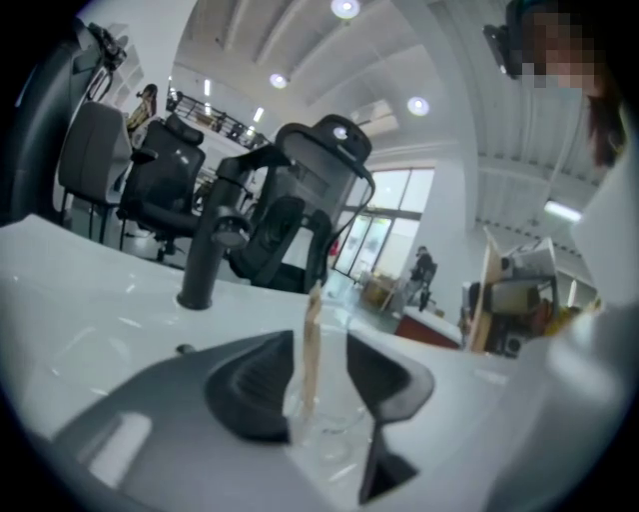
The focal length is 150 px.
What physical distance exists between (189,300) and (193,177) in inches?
47.91

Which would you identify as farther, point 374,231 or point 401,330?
point 374,231

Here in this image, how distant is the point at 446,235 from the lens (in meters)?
2.94

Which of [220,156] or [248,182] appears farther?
[220,156]

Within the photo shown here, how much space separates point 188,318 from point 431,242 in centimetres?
421.4

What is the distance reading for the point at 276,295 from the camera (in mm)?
278

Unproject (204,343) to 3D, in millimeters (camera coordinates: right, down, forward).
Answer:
(-120, 90, 119)

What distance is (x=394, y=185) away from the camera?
14.637ft

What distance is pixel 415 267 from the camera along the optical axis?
8.437ft

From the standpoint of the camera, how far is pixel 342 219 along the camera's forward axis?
705 millimetres

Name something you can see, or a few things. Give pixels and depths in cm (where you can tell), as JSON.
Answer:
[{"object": "tap", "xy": [205, 261], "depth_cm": 13.8}, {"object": "toothbrush", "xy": [312, 341]}, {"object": "cup", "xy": [338, 425]}]

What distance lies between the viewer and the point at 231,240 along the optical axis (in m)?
0.09

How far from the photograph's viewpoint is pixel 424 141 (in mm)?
3300

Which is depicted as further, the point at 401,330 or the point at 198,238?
the point at 401,330

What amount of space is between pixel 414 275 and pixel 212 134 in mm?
6692

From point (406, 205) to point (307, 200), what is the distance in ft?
14.79

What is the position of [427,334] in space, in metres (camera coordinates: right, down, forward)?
(0.638, 0.467, 0.724)

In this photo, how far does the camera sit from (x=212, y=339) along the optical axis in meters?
0.13
